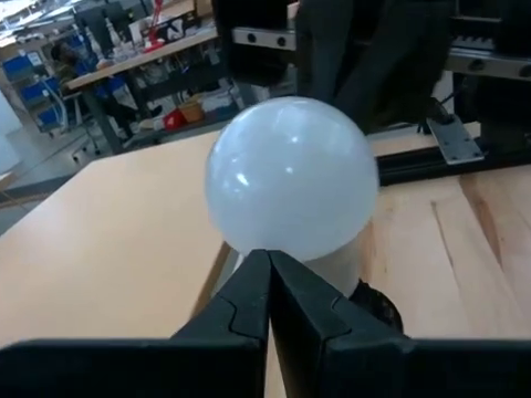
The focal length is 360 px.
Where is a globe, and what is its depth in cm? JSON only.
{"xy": [289, 176], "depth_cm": 11.7}
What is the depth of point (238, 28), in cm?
21.4
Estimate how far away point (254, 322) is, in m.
0.062
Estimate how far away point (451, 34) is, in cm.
16.6
